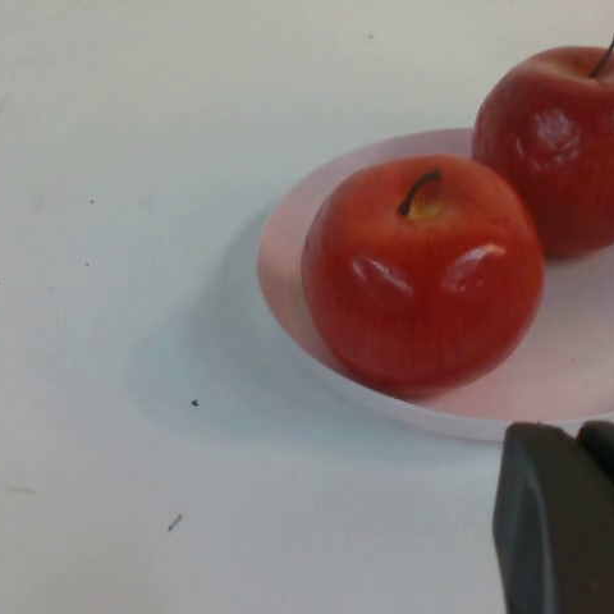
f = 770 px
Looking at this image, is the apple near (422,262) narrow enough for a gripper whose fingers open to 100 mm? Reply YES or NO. YES
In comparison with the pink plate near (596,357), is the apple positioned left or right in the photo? left
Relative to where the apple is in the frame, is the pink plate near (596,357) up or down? down
